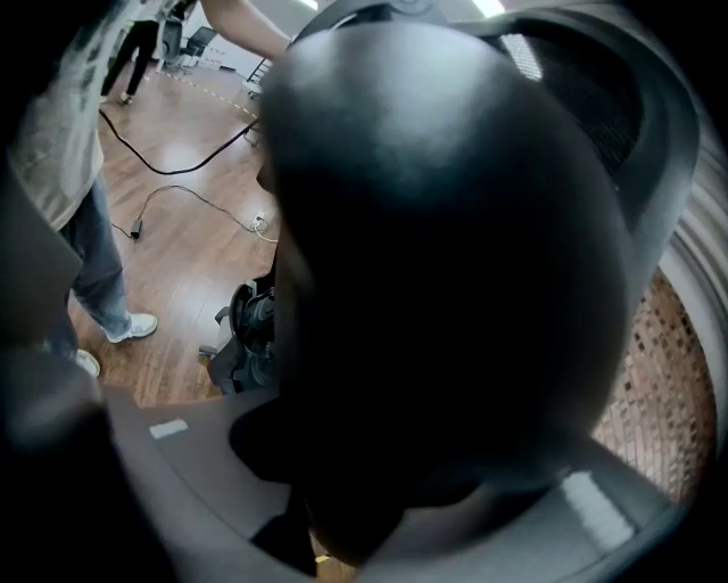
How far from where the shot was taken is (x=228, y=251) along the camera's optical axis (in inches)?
37.47

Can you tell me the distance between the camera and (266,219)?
131.5 cm

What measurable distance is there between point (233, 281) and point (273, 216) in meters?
0.781

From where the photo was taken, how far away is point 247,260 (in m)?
1.048

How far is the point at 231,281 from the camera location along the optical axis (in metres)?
0.904

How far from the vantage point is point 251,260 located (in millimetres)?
1075

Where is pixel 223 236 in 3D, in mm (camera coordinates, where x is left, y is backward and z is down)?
(992, -954, -392)

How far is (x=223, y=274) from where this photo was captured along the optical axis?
0.878 meters

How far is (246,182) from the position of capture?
1.257 meters

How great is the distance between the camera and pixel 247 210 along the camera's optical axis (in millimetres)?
1186

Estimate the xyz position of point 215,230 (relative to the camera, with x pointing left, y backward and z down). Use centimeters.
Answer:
(103.8, -91.5, -42.7)

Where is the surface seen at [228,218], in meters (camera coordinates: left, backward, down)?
(1.041, -1.022, -0.561)

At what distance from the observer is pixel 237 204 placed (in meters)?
1.118
